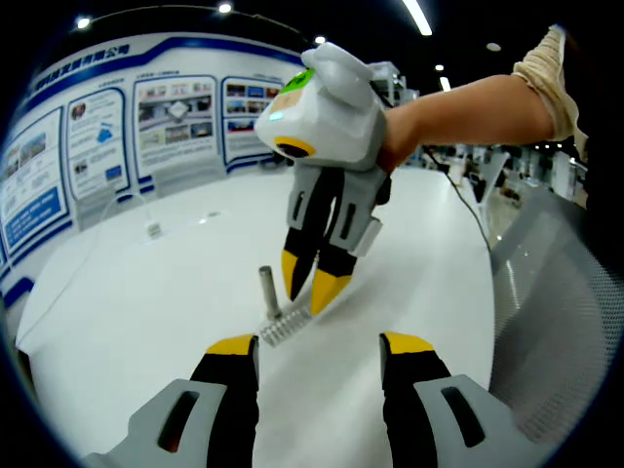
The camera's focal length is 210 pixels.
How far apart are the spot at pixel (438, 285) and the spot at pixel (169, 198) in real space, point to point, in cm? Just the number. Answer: 102.4
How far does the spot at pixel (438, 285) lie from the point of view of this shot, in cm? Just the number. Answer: 22.7
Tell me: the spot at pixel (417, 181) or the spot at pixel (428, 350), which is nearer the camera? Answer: spot at pixel (428, 350)
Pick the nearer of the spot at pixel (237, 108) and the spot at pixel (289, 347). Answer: spot at pixel (289, 347)
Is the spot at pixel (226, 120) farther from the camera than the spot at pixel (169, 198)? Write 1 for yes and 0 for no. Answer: 1
